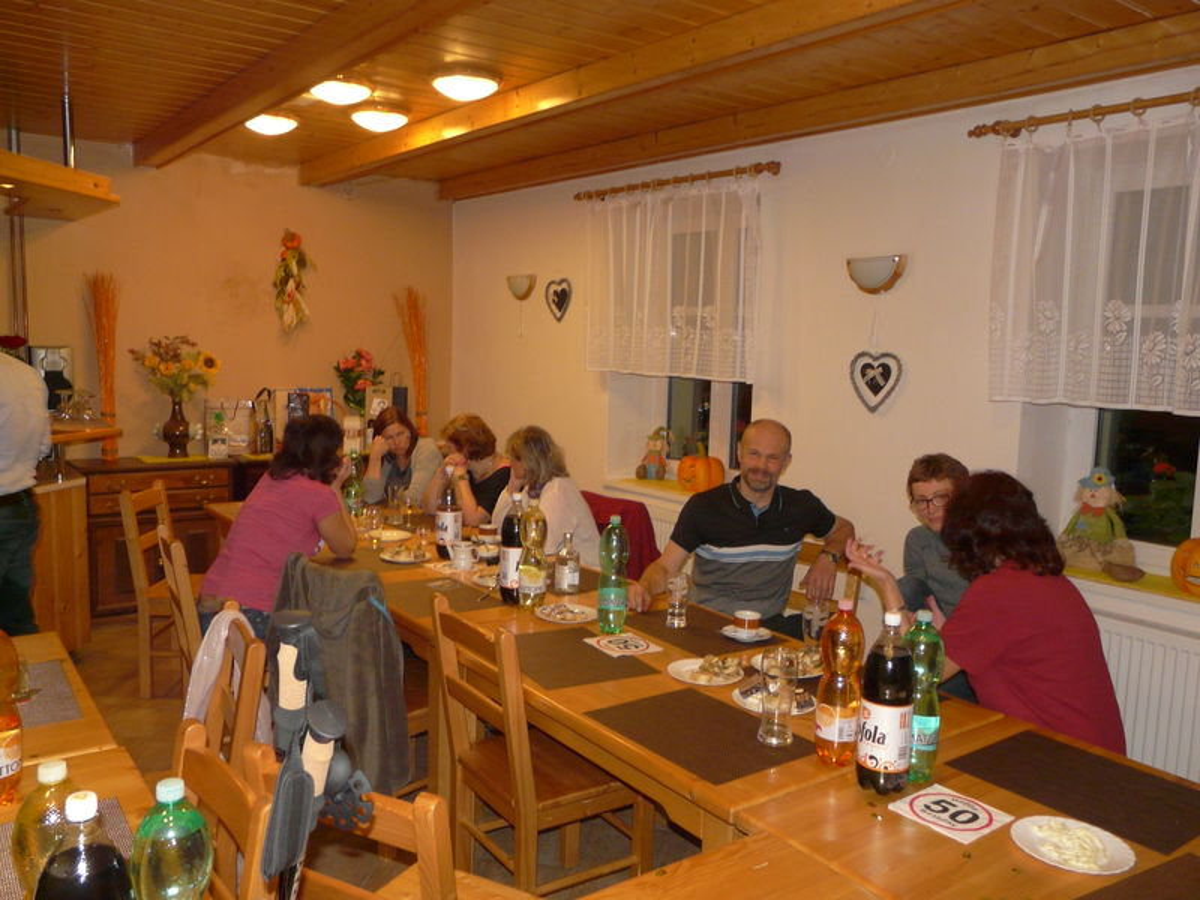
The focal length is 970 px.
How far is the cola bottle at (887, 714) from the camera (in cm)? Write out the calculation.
Opposite edges: (887, 612), (883, 794)
True span ≈ 34.6 cm
Apparent span = sqrt((887 - 883)^2 + (794 - 612)^2) = 182 px
Distance = focal length * true span / apparent span = 970 * 34.6 / 182 = 184.4 cm
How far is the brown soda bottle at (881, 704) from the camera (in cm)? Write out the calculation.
Opposite edges: (889, 612), (882, 795)
True span ≈ 34.8 cm
Apparent span = sqrt((889 - 882)^2 + (795 - 612)^2) = 183 px
Distance = focal length * true span / apparent span = 970 * 34.8 / 183 = 184.5 cm
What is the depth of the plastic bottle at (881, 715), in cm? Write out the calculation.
Opposite edges: (895, 612), (881, 795)
True span ≈ 35.0 cm
Apparent span = sqrt((895 - 881)^2 + (795 - 612)^2) = 184 px
Distance = focal length * true span / apparent span = 970 * 35.0 / 184 = 184.5 cm
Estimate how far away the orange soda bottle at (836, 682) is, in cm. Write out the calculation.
Opposite edges: (846, 597), (833, 764)
True span ≈ 34.1 cm
Apparent span = sqrt((846 - 833)^2 + (764 - 597)^2) = 168 px
Distance = focal length * true span / apparent span = 970 * 34.1 / 168 = 196.9 cm
